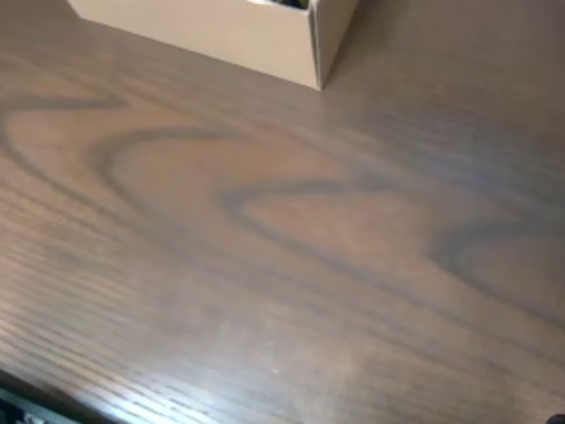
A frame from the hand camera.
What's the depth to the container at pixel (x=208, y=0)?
~0.352 m.
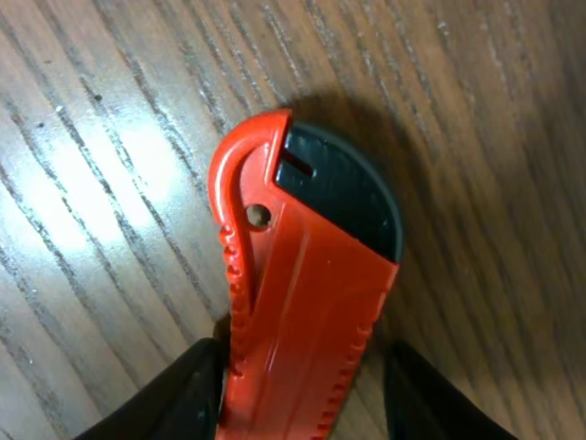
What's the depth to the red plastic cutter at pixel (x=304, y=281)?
~0.075 m.
